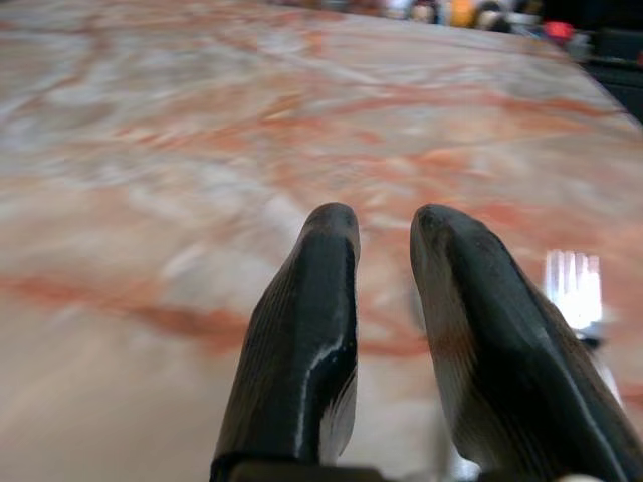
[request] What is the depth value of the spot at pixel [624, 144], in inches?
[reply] Somewhere near 14.2 in.
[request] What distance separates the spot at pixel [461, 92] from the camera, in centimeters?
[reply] 44.0 cm from the camera.
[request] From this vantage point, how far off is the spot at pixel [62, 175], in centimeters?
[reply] About 25.9 cm from the camera.
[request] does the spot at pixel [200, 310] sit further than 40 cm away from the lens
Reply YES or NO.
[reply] NO
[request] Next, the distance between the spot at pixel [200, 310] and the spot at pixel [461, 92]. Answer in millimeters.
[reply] Roughly 383 mm in a straight line.
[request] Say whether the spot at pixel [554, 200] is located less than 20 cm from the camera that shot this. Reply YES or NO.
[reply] NO
